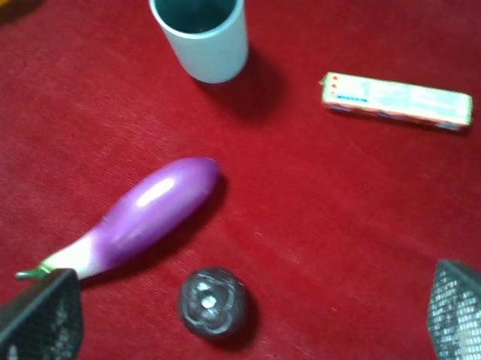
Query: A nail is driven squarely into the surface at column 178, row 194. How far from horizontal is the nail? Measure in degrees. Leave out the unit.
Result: 66
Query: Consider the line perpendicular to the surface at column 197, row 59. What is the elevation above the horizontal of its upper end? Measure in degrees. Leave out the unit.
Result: 3
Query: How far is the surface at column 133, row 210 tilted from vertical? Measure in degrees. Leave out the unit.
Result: 85
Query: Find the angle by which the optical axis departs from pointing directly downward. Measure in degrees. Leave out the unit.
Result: 11
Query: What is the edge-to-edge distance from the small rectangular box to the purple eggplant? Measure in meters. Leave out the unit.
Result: 0.11
